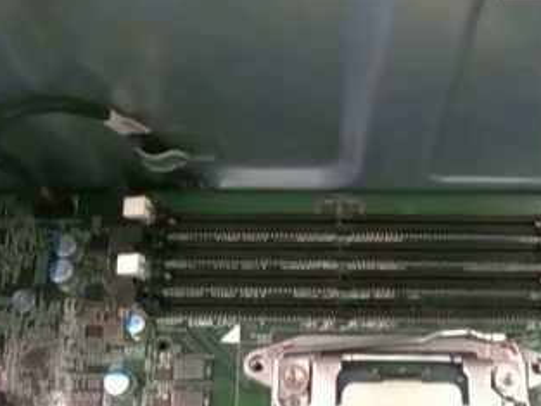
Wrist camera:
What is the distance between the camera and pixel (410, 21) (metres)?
0.165
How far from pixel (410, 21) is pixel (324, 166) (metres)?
0.081
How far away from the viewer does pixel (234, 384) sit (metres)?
0.223
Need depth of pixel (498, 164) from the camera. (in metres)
0.230
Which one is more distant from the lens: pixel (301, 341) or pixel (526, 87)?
pixel (301, 341)
